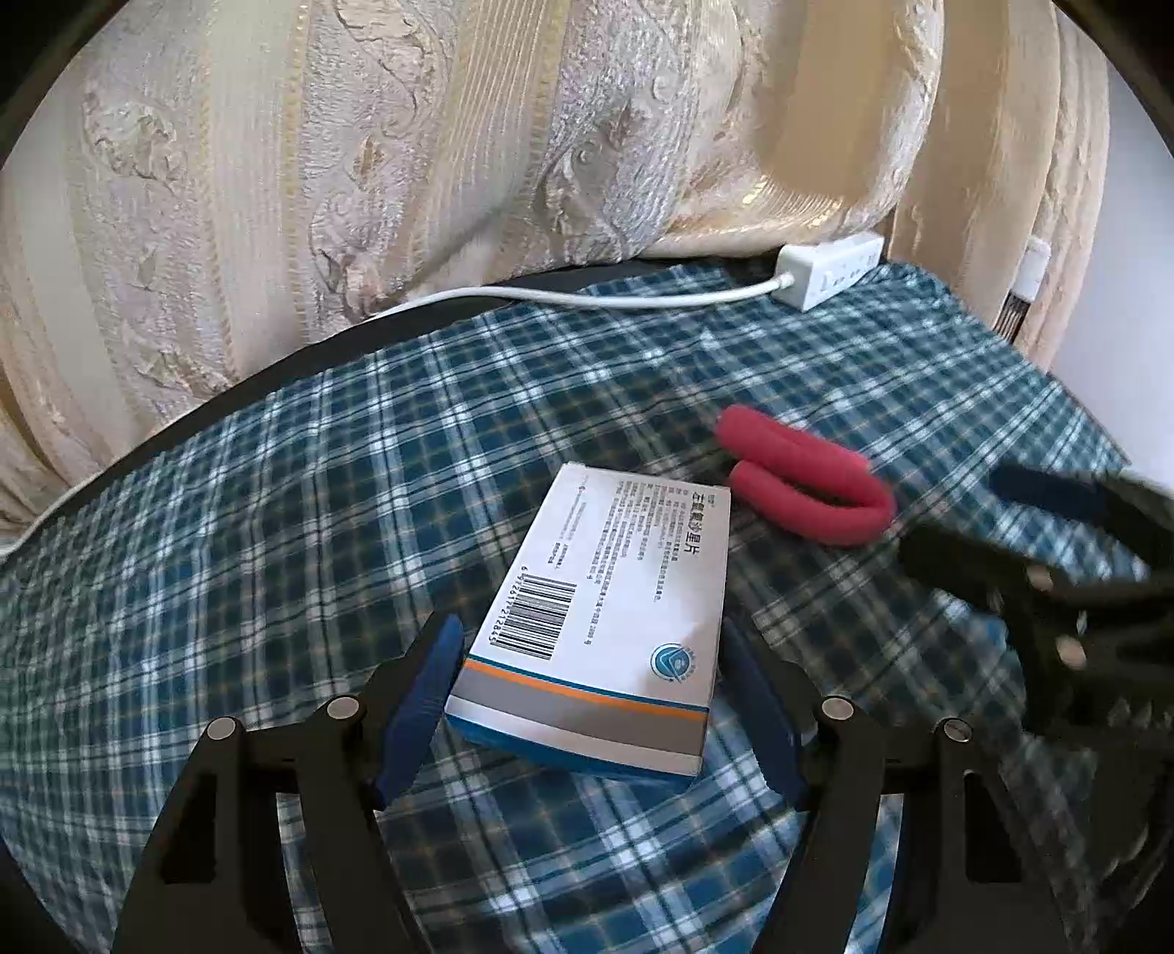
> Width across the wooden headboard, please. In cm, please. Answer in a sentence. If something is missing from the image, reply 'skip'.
skip
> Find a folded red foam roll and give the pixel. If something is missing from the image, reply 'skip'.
804,487
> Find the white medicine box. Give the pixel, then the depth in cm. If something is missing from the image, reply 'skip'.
610,617, 11.3 cm
